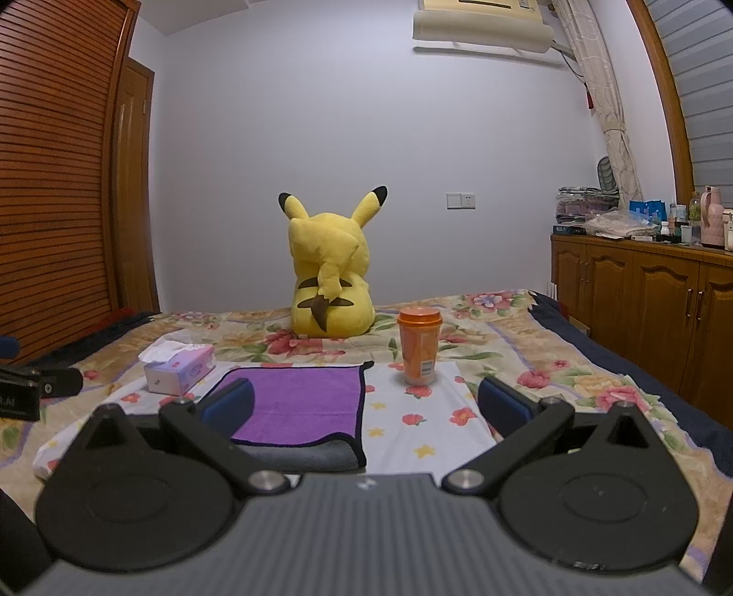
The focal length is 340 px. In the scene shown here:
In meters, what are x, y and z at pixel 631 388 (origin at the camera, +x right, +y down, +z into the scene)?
(0.496, 0.163, 0.484)

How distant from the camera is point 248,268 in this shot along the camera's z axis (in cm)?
193.9

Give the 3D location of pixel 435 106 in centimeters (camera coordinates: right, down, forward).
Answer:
(38.5, -114.2, 172.1)

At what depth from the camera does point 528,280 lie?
1.914 metres

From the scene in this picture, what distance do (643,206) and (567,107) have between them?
894 mm

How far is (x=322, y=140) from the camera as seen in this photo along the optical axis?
5.839ft

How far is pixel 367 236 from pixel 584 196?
1.246m

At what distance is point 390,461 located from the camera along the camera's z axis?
38.8 cm

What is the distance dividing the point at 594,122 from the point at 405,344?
83.41 inches

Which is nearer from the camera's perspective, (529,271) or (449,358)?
(449,358)

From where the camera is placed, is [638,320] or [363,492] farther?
[638,320]

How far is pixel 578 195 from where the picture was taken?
59.68 inches

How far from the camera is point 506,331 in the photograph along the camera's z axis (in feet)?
2.999

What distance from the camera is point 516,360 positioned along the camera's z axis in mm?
712

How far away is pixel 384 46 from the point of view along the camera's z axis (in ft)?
5.384

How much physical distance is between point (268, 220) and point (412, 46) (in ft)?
4.605

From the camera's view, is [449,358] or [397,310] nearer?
[449,358]

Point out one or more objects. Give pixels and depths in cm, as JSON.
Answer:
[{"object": "towel", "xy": [303, 408], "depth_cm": 52.3}, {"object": "cloth", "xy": [412, 440], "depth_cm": 43.3}]
